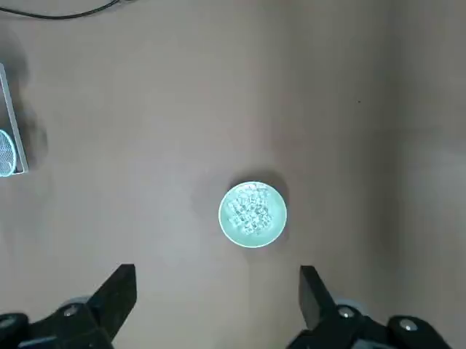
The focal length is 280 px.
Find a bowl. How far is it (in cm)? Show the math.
Pixel: (253, 227)
Endpoints: (218, 214), (287, 214)
Size in pixels = 287 − 218 = 69 px
Physical size ≈ 13.8 cm
Distance from the camera = focal length × physical size / size in pixels = 280 × 13.8 / 69 = 56.0 cm
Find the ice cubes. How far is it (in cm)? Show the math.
Pixel: (250, 208)
Endpoints: (246, 184), (251, 233)
Size in pixels = √((251 − 246)² + (233 − 184)²) = 49 px
Physical size ≈ 10.6 cm
Distance from the camera = focal length × physical size / size in pixels = 280 × 10.6 / 49 = 60.6 cm
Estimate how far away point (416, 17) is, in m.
0.560
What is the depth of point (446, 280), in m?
0.618
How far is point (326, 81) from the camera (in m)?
0.577
